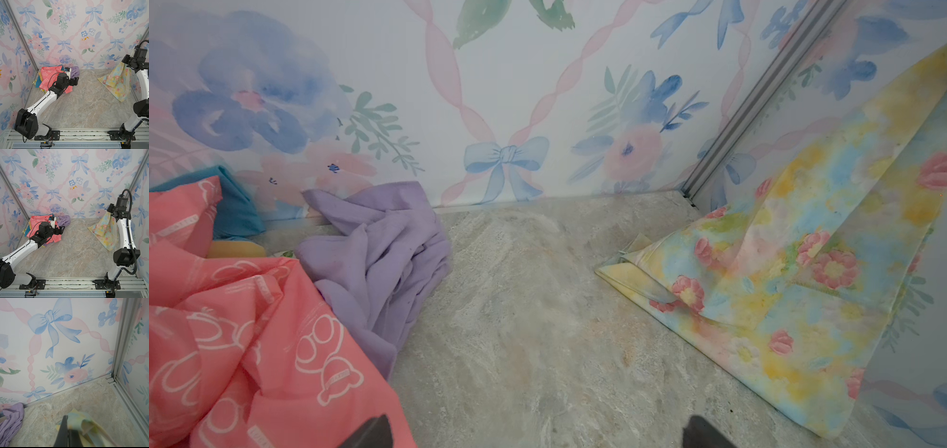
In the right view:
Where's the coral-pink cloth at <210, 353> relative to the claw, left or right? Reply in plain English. The coral-pink cloth at <210, 353> lies to the gripper's left.
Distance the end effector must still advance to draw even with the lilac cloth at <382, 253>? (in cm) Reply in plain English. Along where the gripper points, the separation between its tips and the lilac cloth at <382, 253> is 25.6 centimeters.
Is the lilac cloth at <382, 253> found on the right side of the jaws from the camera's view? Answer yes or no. no
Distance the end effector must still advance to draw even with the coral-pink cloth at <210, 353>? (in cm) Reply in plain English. For the fingertips to be even with the coral-pink cloth at <210, 353>, the arm must advance 10.8 centimeters.
